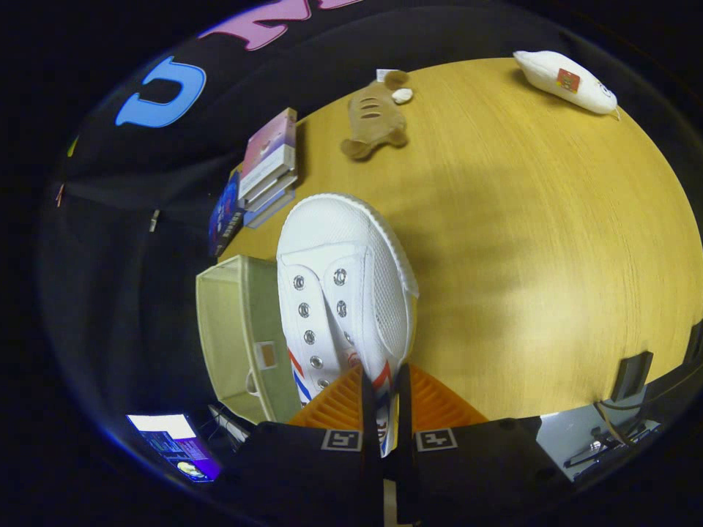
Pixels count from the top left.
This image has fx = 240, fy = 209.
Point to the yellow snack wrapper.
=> Yellow snack wrapper not found.
What is the distance between the camera and the desk at (x=537, y=257)?
=> Around 0.196 metres.
